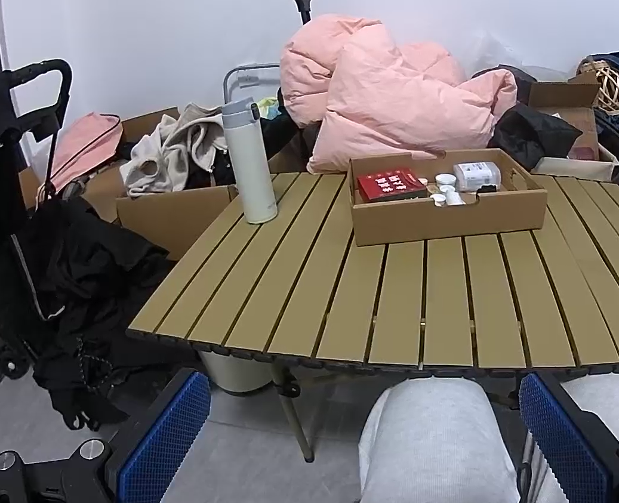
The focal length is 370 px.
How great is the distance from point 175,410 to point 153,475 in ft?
0.066

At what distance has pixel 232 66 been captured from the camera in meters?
1.239

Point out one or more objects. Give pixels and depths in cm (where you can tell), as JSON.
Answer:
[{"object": "pink duvet", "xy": [390, 101], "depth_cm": 70.0}, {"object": "red box", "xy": [388, 183], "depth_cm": 64.9}, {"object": "black bag", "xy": [538, 136], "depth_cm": 67.3}, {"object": "white flask", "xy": [249, 154], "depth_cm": 60.4}, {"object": "black stroller", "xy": [13, 219]}, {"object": "woven ball", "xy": [611, 85], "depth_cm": 78.8}]

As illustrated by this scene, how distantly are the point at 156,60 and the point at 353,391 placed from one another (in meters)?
1.427

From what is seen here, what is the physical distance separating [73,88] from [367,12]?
4.499 ft

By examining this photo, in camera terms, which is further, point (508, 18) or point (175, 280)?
point (508, 18)

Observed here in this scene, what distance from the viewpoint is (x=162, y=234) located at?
3.073 feet

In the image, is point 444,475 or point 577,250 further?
point 577,250

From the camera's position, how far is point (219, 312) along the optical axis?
481 mm

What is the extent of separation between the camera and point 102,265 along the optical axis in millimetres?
744

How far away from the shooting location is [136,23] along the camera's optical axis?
1.207 meters

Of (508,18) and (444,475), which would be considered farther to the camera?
(508,18)

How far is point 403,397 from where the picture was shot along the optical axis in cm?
34.1

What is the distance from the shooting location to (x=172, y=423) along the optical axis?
8.6 cm

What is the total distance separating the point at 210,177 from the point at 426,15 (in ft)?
2.798

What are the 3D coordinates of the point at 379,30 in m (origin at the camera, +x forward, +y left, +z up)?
(0.785, -0.156, 0.553)

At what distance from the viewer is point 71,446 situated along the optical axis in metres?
0.817

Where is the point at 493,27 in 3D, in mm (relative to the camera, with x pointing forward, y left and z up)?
(934, -571, 753)
